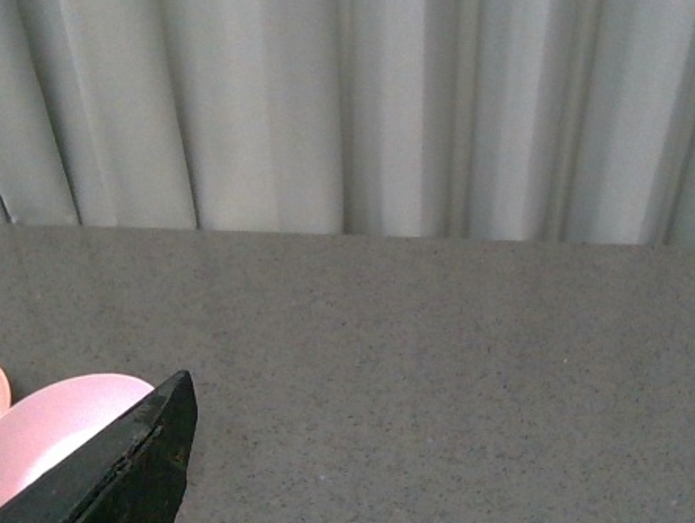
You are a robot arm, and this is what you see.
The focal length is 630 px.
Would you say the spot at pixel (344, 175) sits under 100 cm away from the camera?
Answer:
yes
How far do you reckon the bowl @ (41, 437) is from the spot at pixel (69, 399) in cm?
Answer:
3.0 cm
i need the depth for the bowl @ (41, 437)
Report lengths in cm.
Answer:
45.8 cm
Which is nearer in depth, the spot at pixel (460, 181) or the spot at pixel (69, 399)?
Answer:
the spot at pixel (69, 399)
